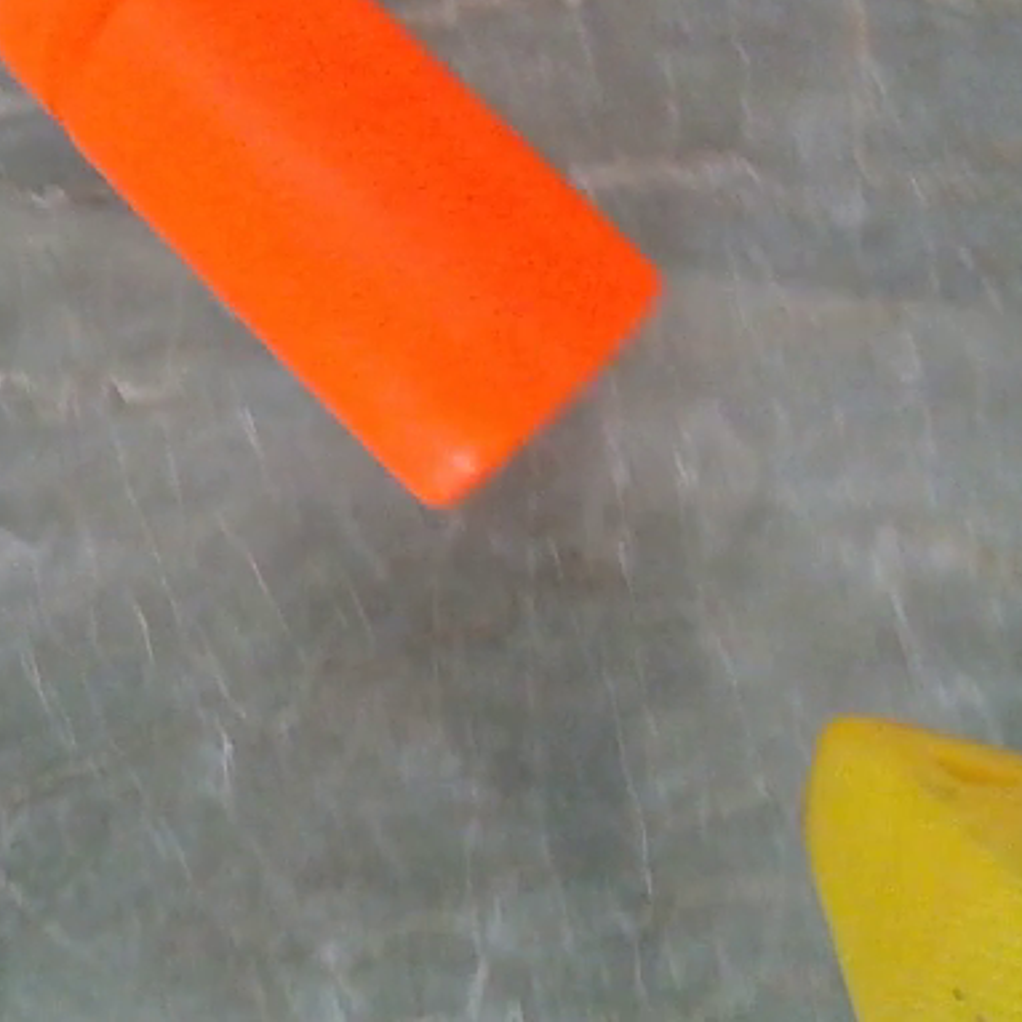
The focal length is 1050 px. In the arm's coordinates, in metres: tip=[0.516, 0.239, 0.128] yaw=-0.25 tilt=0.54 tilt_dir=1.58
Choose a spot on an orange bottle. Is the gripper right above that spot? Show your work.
Orange bottle: pixel (390, 236)
Spot straight below the gripper: (461, 594)
Gap right in the picture ≈ -0.007 m
Gap up in the picture ≈ 0.058 m
Picture right, in the arm's axes = (cos(yaw), sin(yaw)) = (cos(-0.25), sin(-0.25)) = (0.969, -0.247)
Picture up, in the arm's axes = (-sin(yaw), cos(yaw)) = (0.247, 0.969)
Move = gap right × picture right + gap up × picture up = -0.007 × (0.969, -0.247) + 0.058 × (0.247, 0.969) = (0.008, 0.058) m
New position = tip + move = (0.516, 0.239) + (0.008, 0.058) = (0.524, 0.297) m
Distance to move = √(0.008² + 0.058²) = 0.059 m
Lined up (within 0.02 m)? 0.059 ≥ 0.02, so no
